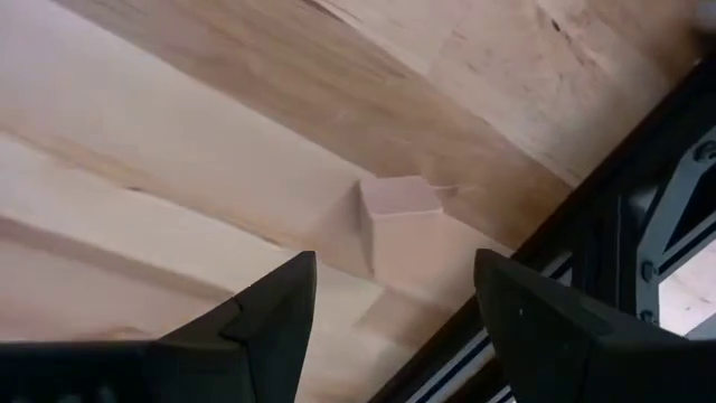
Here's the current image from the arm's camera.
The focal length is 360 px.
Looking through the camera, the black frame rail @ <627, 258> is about 14.7 centimeters away.
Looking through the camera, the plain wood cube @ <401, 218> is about 14.4 centimeters away.
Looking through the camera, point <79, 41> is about 11.9 centimeters away.
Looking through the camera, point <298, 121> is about 14.3 centimeters away.
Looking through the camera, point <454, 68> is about 14.1 centimeters away.
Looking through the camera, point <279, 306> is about 7.4 centimeters away.
